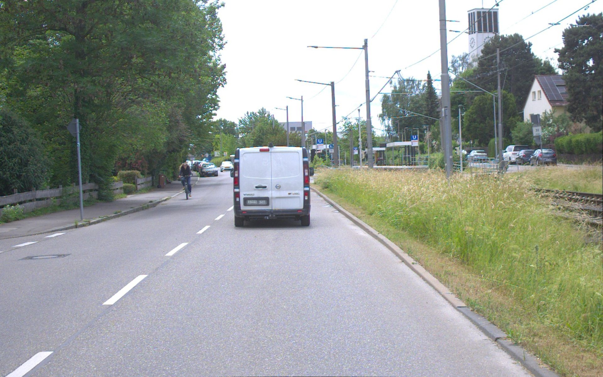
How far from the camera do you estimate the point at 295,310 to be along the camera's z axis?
1117 centimetres

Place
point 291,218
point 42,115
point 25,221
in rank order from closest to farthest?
point 291,218
point 25,221
point 42,115

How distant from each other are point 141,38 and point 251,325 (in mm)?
31191

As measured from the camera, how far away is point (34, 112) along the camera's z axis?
44.4 meters

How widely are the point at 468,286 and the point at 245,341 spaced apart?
3.88m

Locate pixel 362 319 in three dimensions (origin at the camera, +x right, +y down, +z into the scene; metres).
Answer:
(0.61, 1.30, 10.43)

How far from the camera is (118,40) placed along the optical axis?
45.2 metres

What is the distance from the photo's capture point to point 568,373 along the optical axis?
7.38m

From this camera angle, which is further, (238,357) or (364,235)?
(364,235)

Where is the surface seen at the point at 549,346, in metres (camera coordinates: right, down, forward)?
(1.99, 1.27, 8.55)

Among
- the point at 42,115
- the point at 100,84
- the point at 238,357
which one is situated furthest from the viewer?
the point at 42,115

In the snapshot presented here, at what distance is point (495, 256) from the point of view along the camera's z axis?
44.4ft

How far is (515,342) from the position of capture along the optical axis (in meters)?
8.92

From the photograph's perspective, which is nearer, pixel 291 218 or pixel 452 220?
pixel 452 220

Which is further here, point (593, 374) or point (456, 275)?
point (456, 275)

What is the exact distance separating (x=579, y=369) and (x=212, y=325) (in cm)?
383

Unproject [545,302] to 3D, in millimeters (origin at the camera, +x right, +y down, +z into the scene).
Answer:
(2416, 1153, 10577)

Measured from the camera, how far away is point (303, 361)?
831cm

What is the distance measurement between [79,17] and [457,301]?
30511 millimetres

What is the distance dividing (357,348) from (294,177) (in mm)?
16125

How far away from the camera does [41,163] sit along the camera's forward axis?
37.0m

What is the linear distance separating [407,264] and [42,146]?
80.8 feet

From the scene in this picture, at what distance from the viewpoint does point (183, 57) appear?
1614 inches
